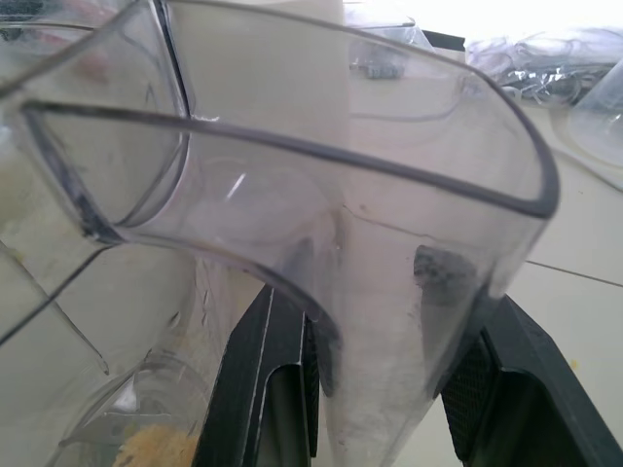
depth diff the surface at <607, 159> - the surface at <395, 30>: -169 millimetres
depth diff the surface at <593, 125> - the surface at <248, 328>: 306 millimetres
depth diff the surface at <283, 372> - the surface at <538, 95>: -349 millimetres
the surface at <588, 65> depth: 389 millimetres
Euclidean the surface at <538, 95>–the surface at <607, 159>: 114 millimetres
